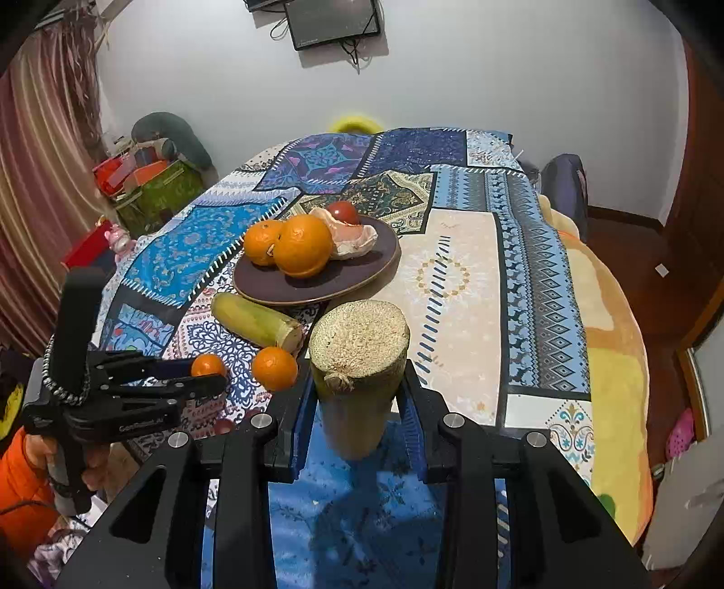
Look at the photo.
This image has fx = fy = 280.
> is the point at 536,148 more distant from the lens than the point at 267,138
No
> Locate a red fruit and estimate the distance from the camera (centimetres).
343,210, 33.0 cm
